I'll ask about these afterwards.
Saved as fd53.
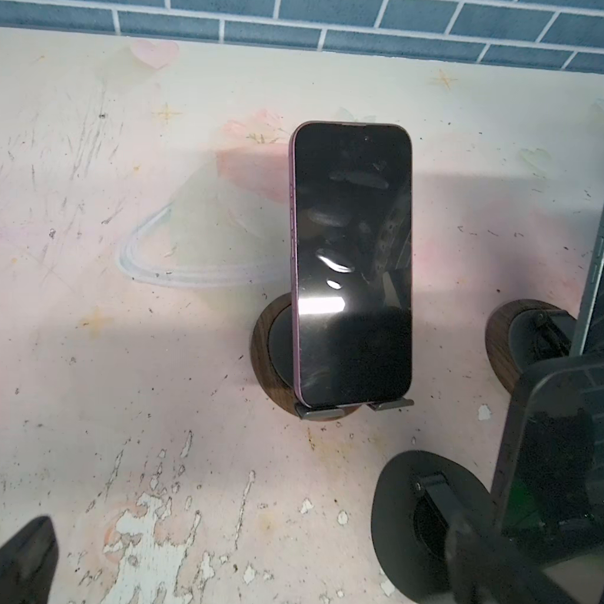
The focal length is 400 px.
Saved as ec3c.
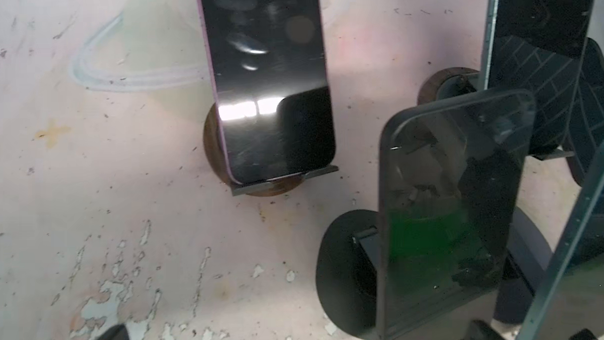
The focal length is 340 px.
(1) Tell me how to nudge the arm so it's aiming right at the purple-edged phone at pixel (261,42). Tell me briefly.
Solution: 1.7 cm left and 4.8 cm up, then it's aligned.
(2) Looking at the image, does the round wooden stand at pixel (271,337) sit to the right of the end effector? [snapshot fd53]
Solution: Yep
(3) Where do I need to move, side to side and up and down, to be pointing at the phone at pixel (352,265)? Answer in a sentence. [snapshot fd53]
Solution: That's 6.1 cm right and 0.5 cm up.
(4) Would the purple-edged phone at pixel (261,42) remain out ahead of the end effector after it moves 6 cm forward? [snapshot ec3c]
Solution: Yep
